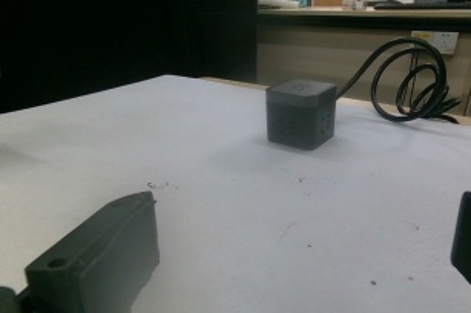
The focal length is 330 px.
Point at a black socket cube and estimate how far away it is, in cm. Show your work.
Pixel: (299, 100)
Edges: (300, 80), (300, 148)
Size in pixels = 148 - 80 = 68 px
Physical size ~ 7.2 cm
Distance = focal length * physical size / size in pixels = 330 * 7.2 / 68 = 34.9 cm
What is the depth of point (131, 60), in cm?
95.3
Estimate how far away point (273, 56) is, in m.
1.758
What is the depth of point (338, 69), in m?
1.587
